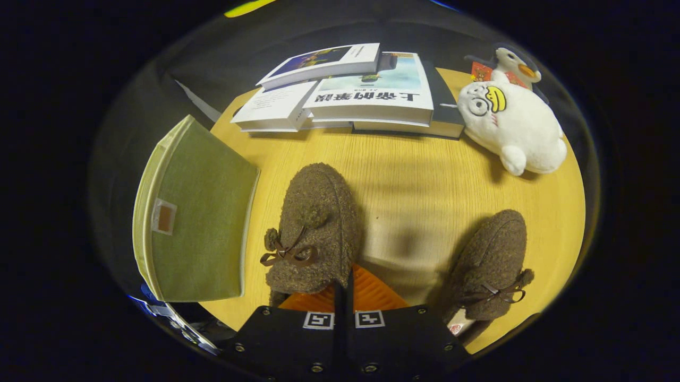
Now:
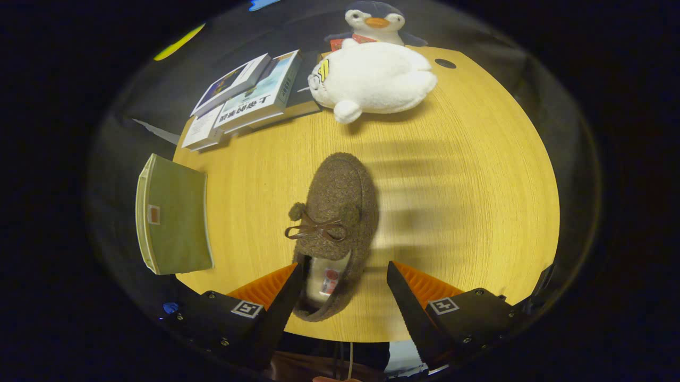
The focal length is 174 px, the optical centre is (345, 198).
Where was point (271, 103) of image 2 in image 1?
[427, 106]
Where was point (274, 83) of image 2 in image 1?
[415, 81]
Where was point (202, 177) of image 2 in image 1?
[254, 173]
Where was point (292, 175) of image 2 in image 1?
[426, 216]
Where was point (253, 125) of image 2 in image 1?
[363, 125]
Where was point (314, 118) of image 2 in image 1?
[451, 146]
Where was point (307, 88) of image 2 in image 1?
[453, 106]
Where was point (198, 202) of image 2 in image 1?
[239, 208]
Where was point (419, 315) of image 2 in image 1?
on the gripper
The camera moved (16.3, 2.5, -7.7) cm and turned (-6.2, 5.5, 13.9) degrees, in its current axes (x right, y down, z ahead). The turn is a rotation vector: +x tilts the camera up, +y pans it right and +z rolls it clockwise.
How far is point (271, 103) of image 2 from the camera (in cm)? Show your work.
In image 1: (427, 106)
Lens distortion: too large to triangulate
Depth by eye: about 22.3 cm
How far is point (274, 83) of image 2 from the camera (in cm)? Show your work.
In image 1: (415, 81)
Lens distortion: too large to triangulate
Depth by eye: about 23.6 cm
